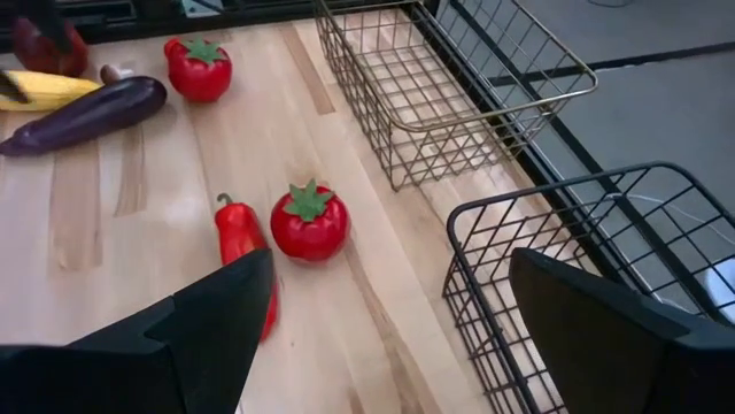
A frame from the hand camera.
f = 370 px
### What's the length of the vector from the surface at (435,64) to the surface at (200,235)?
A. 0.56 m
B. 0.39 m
B.

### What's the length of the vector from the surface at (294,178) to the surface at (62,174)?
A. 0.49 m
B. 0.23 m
B.

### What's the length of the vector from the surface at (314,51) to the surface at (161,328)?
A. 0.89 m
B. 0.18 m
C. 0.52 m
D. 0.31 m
C.

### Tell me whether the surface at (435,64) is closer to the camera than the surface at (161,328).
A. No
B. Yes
A.

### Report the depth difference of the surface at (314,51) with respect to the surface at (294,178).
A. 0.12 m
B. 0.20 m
A.

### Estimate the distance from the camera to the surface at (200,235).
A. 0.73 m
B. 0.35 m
B.

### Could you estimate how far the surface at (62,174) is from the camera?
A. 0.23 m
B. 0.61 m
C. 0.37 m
C.

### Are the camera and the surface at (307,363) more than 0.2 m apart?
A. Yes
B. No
A.

